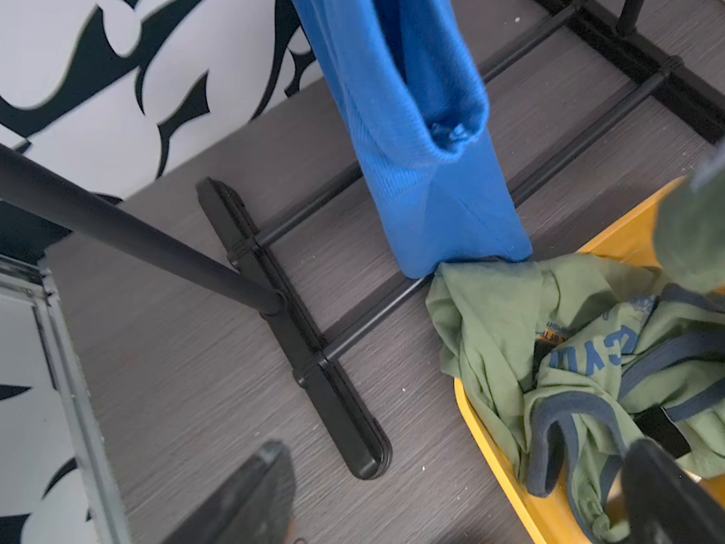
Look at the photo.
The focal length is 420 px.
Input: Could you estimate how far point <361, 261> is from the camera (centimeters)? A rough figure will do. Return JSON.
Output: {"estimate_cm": 52}
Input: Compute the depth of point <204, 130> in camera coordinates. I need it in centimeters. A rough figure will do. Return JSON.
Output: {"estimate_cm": 64}
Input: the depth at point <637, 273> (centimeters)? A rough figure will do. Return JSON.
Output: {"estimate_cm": 40}
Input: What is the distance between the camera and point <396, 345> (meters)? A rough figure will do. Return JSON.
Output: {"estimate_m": 0.48}
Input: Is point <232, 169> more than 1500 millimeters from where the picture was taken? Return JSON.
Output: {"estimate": false}
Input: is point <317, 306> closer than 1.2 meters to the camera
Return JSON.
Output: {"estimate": true}
